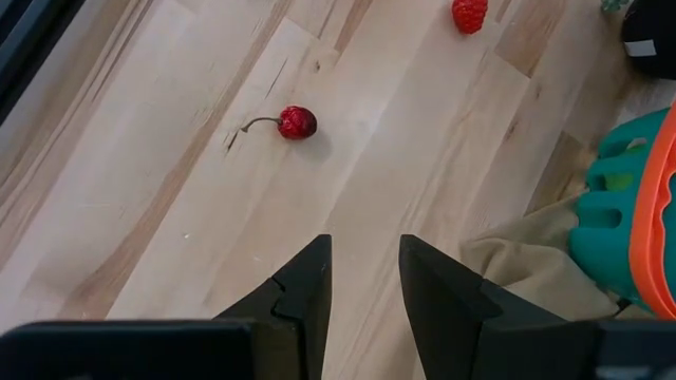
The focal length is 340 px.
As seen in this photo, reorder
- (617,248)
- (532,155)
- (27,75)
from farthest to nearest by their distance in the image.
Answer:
1. (532,155)
2. (617,248)
3. (27,75)

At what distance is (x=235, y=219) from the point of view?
0.686 feet

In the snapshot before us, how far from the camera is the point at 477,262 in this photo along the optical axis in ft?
0.807

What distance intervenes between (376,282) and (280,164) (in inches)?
3.99

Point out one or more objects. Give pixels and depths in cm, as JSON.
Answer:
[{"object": "red cherry", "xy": [298, 122], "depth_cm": 20.5}]

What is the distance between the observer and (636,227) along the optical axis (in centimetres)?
18.7

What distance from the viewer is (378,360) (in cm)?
23.1

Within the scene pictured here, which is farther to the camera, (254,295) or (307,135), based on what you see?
(307,135)

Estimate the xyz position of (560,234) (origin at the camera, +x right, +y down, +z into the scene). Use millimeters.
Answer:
(171, 33, 263)

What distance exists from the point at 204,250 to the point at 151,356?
0.181 m

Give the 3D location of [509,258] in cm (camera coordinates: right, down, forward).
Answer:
(12.0, 4.6, 24.0)

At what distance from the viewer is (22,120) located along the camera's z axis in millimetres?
182

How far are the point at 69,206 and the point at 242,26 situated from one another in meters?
0.144

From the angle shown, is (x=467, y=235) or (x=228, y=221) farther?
(x=467, y=235)

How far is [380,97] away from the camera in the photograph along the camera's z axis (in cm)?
23.2

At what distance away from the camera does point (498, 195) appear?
0.835 feet

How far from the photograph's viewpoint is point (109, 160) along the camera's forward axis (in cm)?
19.3

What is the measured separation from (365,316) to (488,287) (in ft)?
0.561
